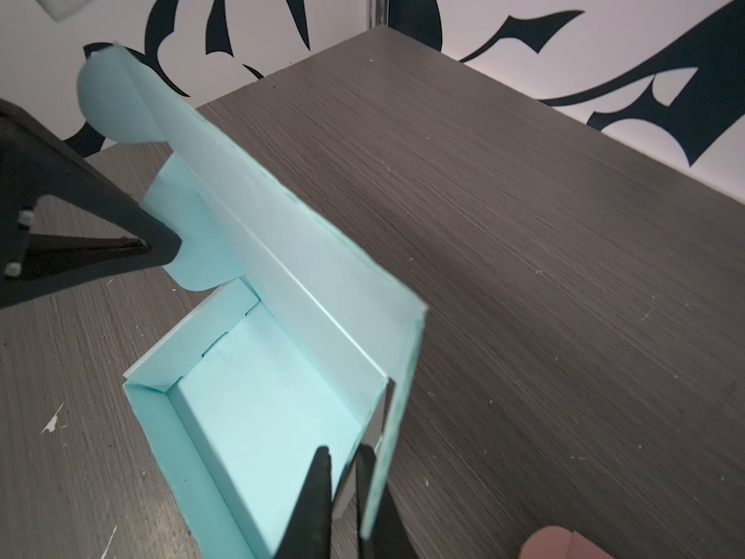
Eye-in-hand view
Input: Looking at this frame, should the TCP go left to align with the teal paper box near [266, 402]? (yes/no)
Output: Yes.
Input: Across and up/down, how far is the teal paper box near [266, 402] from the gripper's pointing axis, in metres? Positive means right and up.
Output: (-0.057, -0.094)
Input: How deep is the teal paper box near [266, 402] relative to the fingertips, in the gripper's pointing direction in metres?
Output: 0.112
